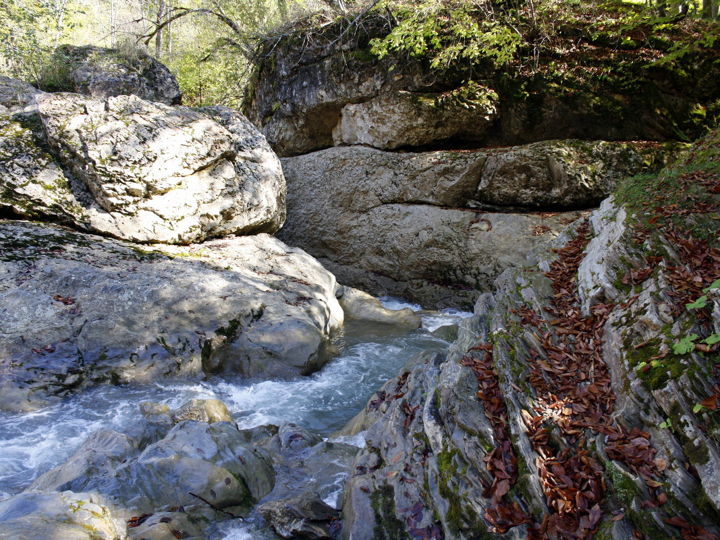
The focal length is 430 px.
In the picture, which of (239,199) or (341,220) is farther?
(341,220)

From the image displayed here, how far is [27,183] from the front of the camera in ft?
28.8

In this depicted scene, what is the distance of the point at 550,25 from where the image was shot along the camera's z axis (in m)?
11.5

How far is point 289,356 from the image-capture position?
24.9ft

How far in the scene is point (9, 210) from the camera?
8.62 m

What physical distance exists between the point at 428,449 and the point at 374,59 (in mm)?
11325

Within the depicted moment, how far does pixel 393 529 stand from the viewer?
12.2ft

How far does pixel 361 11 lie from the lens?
12691 mm

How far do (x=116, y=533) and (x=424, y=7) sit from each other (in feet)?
41.5

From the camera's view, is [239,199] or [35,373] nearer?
[35,373]

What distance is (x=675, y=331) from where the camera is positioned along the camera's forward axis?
359 centimetres

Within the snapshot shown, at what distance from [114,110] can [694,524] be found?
11.3 metres

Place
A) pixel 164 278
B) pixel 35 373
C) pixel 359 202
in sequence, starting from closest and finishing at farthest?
pixel 35 373, pixel 164 278, pixel 359 202

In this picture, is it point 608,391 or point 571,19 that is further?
point 571,19

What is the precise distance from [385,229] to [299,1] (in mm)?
9934

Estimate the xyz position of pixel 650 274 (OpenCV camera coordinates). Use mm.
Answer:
(2953, 46, 4445)

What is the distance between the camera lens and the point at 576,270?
576cm

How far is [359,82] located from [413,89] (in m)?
1.66

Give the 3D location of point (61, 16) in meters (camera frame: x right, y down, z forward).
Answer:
(-9.76, -8.29, 14.12)

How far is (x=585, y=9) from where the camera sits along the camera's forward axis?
11620 mm

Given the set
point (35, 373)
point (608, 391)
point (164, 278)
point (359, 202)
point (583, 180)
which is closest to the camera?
point (608, 391)

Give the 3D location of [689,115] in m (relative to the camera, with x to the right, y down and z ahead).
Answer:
(8.19, -3.83, 10.90)

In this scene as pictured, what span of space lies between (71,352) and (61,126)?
5.19 metres
